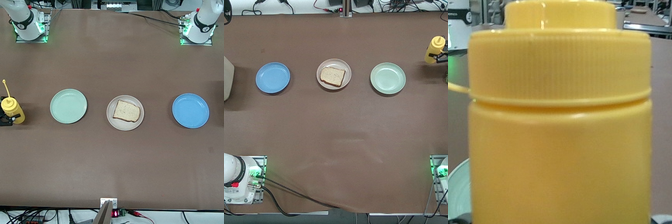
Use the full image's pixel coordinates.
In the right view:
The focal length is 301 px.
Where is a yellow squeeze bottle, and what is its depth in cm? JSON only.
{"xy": [560, 133], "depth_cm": 7.7}
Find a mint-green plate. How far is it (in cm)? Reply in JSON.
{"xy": [454, 191], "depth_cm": 35.0}
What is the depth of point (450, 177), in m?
0.360
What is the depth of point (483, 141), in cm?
8.4
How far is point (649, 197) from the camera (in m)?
0.100
